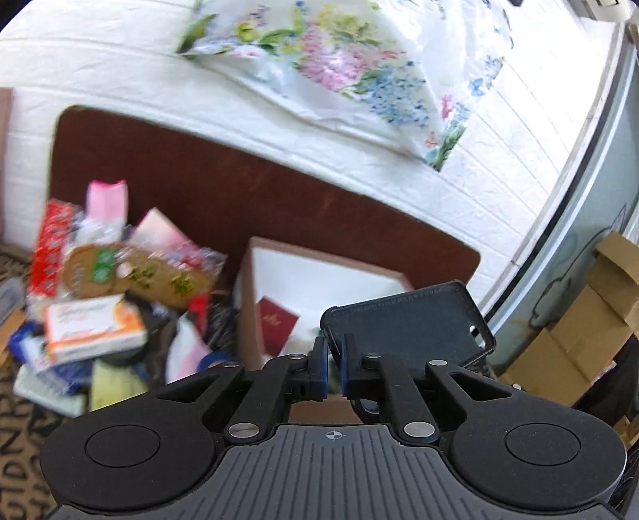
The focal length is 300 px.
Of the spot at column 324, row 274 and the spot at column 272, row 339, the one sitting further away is the spot at column 324, row 274.
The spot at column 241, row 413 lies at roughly 66 millimetres from the camera.
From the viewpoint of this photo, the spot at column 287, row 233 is 471 millimetres away.
